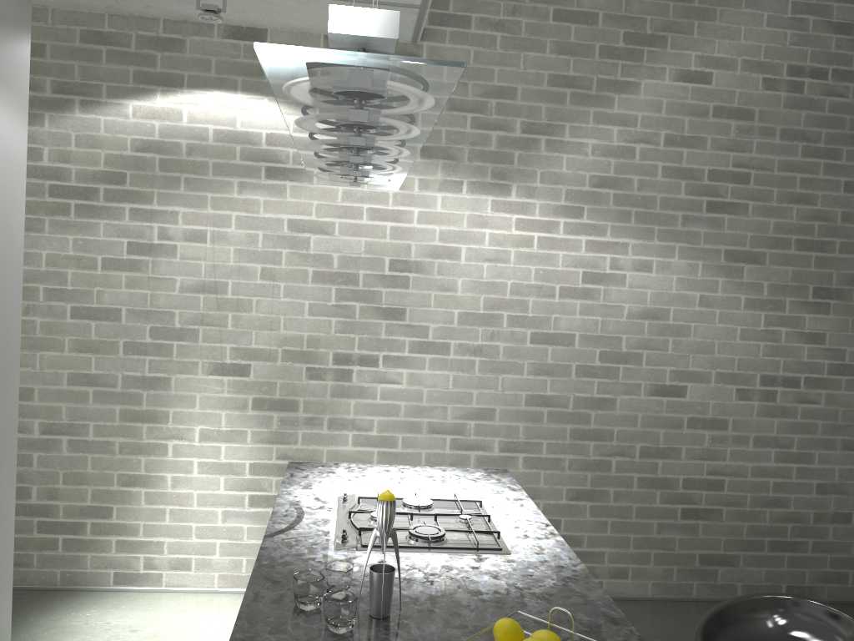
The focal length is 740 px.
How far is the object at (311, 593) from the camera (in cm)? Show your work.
Endpoints: (308, 569), (308, 611)
True size ≈ 9.7 cm
Size in pixels = 611 − 569 = 42 px
Depth = focal length × true size ÷ size in pixels = 740 × 9.7 ÷ 42 = 170.9 cm
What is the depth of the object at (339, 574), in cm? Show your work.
Endpoints: (339, 560), (339, 590)
True size ≈ 7.2 cm
Size in pixels = 590 − 560 = 30 px
Depth = focal length × true size ÷ size in pixels = 740 × 7.2 ÷ 30 = 177.6 cm
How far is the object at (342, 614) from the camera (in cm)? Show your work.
Endpoints: (340, 590), (340, 633)
True size ≈ 9.5 cm
Size in pixels = 633 − 590 = 43 px
Depth = focal length × true size ÷ size in pixels = 740 × 9.5 ÷ 43 = 163.5 cm
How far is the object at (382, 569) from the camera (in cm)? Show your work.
Endpoints: (394, 495), (371, 617)
True size ≈ 28.0 cm
Size in pixels = √((394 − 371)² + (617 − 495)²) = 124 px
Depth = focal length × true size ÷ size in pixels = 740 × 28.0 ÷ 124 = 167.1 cm
